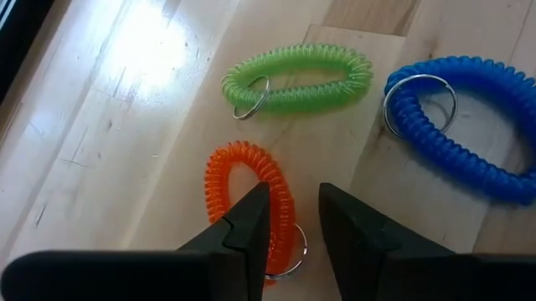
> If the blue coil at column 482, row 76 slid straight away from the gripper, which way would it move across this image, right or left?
right
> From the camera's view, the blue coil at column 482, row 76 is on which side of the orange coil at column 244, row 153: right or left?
right
